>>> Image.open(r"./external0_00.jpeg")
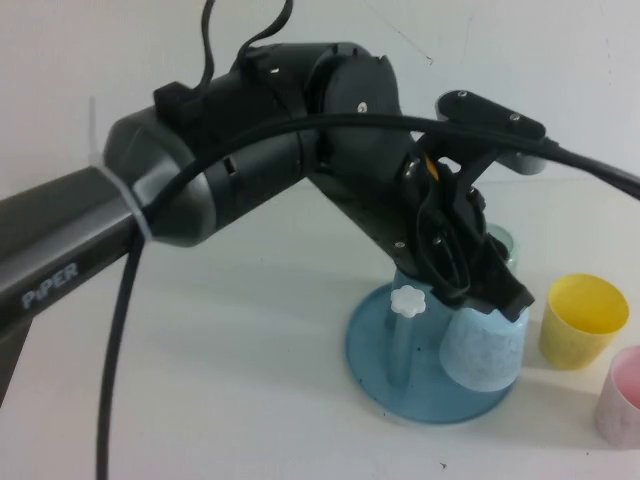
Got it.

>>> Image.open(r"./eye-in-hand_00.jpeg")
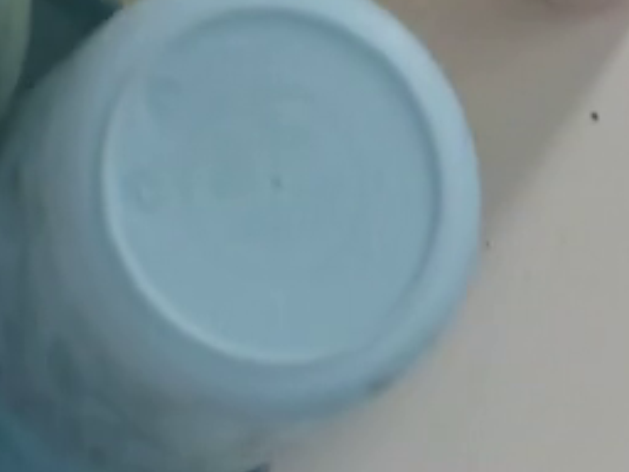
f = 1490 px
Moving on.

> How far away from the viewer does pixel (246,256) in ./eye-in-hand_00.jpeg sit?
It's 20.3 cm away.
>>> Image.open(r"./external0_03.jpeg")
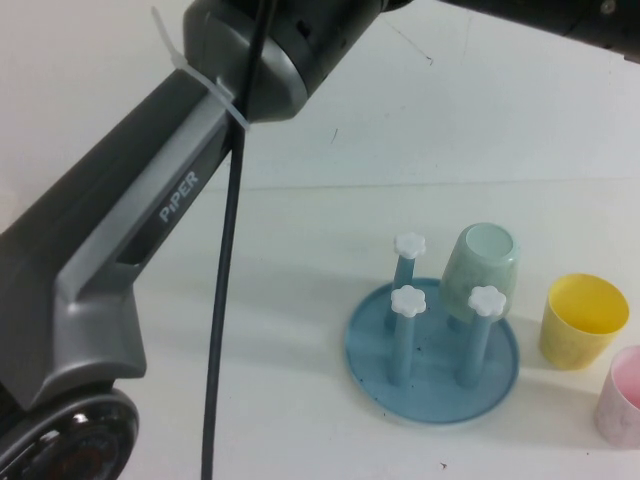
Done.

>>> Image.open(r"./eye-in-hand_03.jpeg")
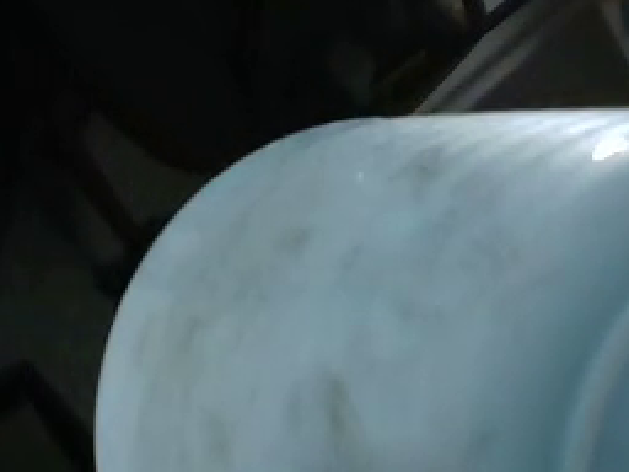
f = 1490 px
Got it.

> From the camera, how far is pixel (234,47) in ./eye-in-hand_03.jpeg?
Roughly 175.8 cm from the viewpoint.
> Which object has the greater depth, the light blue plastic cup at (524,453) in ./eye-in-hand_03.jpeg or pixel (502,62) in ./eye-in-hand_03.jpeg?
pixel (502,62) in ./eye-in-hand_03.jpeg
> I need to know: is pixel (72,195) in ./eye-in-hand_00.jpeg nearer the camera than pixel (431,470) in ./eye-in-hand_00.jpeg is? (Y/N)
Y.
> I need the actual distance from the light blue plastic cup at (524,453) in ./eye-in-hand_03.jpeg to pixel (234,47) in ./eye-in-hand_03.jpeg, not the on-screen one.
Best guess: 166.9 cm.
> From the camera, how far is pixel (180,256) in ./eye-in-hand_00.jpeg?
It's roughly 20.1 cm from the lens.
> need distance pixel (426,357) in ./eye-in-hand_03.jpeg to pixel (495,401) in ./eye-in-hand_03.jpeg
Estimated: 0.9 cm.
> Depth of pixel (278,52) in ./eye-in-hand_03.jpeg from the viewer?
Its depth is about 174.3 cm.
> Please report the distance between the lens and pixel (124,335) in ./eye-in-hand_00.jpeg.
About 20.1 cm.
